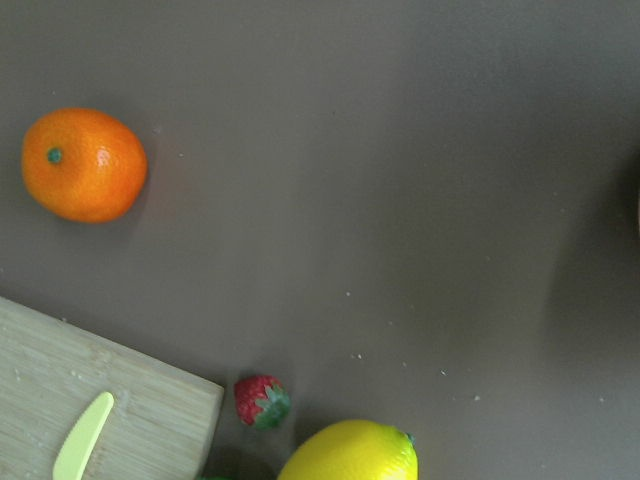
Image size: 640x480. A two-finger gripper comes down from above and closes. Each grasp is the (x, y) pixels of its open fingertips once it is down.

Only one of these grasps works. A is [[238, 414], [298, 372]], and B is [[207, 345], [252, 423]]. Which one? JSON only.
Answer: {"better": "A", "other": "slips"}

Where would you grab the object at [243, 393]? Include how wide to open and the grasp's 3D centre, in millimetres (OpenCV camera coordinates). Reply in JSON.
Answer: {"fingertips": [[264, 341], [269, 448]], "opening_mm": 69, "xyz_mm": [-35, 101, 298]}

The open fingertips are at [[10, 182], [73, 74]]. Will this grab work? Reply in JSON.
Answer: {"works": false, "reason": "slips"}

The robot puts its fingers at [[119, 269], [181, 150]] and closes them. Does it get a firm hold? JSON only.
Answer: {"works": false, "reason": "misses"}

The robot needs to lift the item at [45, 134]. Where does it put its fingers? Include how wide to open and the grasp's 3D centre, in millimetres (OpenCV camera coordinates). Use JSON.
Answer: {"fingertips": [[79, 233], [103, 99]], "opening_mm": 90, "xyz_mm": [-151, -47, 304]}

